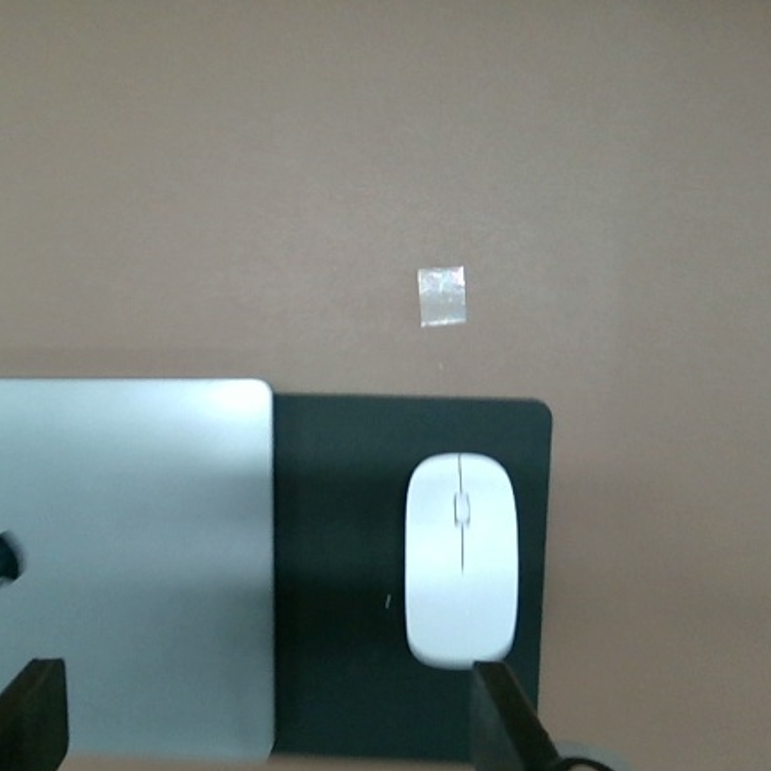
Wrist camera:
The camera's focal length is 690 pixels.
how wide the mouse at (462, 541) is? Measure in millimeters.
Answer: About 59 millimeters across.
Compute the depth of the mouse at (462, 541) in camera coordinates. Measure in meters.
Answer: Around 0.366 meters.
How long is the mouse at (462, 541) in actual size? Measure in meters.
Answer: I make the mouse at (462, 541) about 0.118 meters.
